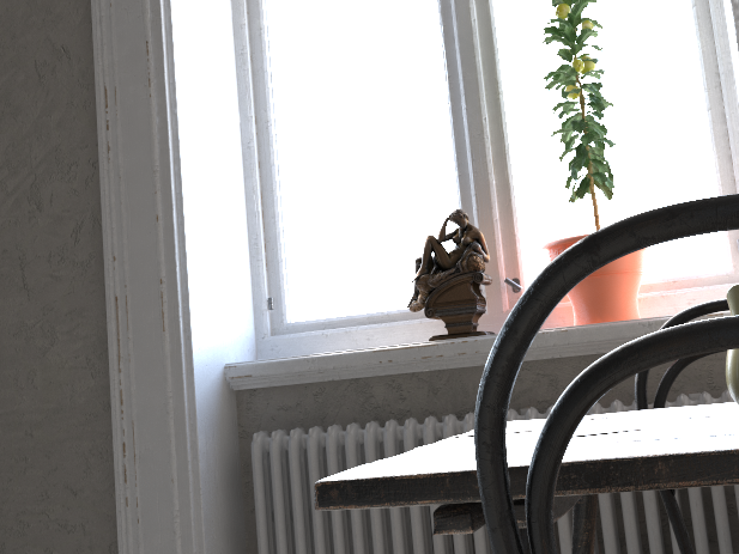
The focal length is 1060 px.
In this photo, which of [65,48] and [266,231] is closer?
[65,48]

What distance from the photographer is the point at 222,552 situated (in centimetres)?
263

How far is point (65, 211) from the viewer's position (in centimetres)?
274

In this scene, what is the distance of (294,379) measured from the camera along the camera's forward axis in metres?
2.72

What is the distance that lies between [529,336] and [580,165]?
6.11 feet

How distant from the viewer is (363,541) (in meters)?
2.56

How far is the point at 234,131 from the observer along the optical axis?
2.96m

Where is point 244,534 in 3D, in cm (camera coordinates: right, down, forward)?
(-31, 65, 276)

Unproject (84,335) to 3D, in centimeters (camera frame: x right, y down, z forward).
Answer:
(-71, 14, 270)

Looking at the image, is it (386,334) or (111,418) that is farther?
(386,334)

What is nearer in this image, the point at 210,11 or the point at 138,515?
the point at 138,515

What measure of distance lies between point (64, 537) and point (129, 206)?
2.71ft

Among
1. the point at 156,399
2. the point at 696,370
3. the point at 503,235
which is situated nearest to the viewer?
the point at 696,370

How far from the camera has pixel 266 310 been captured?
2.95 m

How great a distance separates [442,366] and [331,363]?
28cm

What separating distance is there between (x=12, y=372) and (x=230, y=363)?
0.55 metres

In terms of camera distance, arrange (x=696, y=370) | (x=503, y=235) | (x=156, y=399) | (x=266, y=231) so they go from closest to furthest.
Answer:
(x=696, y=370) < (x=156, y=399) < (x=503, y=235) < (x=266, y=231)

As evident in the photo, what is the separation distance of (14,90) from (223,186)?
0.60 m

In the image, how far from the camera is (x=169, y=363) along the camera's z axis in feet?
8.49

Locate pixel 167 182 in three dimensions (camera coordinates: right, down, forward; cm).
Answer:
(-50, -23, 263)

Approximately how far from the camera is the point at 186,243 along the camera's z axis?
263 centimetres

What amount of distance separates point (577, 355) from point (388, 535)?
63cm

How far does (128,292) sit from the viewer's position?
2.63 metres
